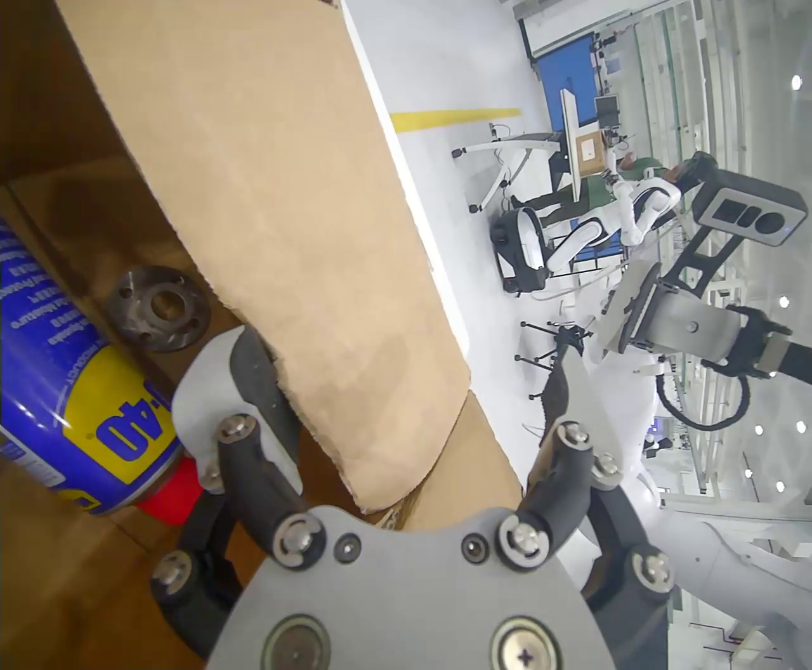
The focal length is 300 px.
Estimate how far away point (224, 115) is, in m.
0.094
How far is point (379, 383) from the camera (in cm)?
14.7
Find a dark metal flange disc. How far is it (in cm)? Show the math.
Location: (159, 309)
Edges: (136, 343), (184, 274)
Size in pixels = sqrt((184 - 136)**2 + (343 - 274)**2) = 84 px
Real size ~ 5.3 cm
Depth = focal length * real size / size in pixels = 300 * 5.3 / 84 = 18.9 cm
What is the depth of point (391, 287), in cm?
15.6
